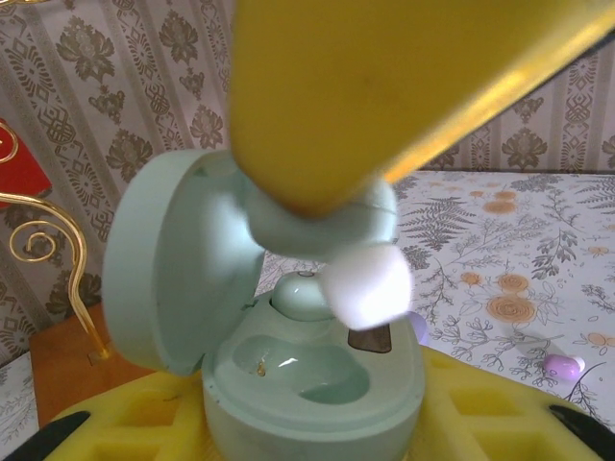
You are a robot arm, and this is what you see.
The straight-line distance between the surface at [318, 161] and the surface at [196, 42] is 63.4 centimeters.
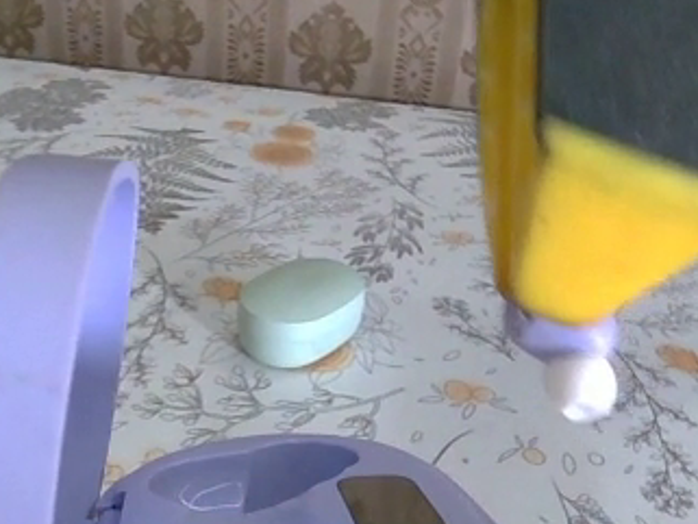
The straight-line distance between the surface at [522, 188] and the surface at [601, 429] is 20.7 centimeters.
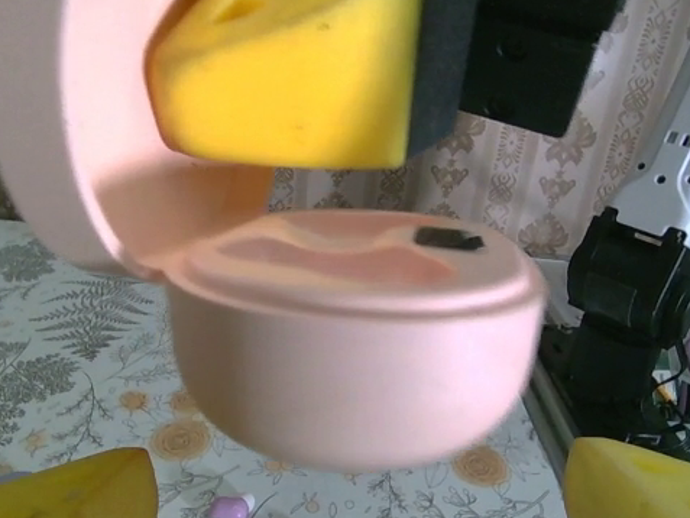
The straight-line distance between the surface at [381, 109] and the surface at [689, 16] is 73.0 centimeters.
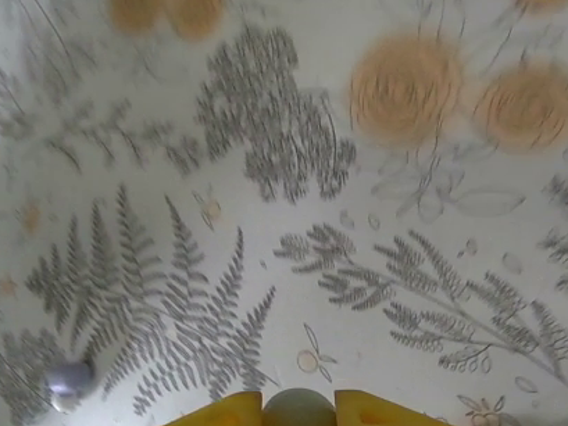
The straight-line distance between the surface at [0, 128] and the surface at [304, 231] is 21.2 centimeters.
